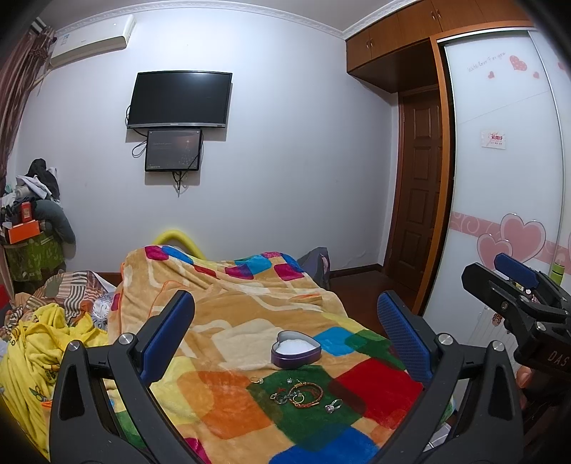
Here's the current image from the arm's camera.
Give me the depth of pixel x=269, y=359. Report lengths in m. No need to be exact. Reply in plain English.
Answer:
In this image, the depth of pixel x=269, y=359 is roughly 0.40 metres.
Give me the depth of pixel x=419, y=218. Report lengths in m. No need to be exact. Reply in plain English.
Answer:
In this image, the depth of pixel x=419, y=218 is roughly 1.84 metres.
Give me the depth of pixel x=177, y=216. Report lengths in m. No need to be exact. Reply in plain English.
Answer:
In this image, the depth of pixel x=177, y=216 is roughly 1.47 metres.
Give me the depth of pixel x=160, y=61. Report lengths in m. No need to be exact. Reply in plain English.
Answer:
In this image, the depth of pixel x=160, y=61 is roughly 1.09 metres.
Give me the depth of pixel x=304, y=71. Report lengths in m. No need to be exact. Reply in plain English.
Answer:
In this image, the depth of pixel x=304, y=71 is roughly 1.54 metres.
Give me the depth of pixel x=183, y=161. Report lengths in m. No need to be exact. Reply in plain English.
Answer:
In this image, the depth of pixel x=183, y=161 is roughly 1.33 metres.
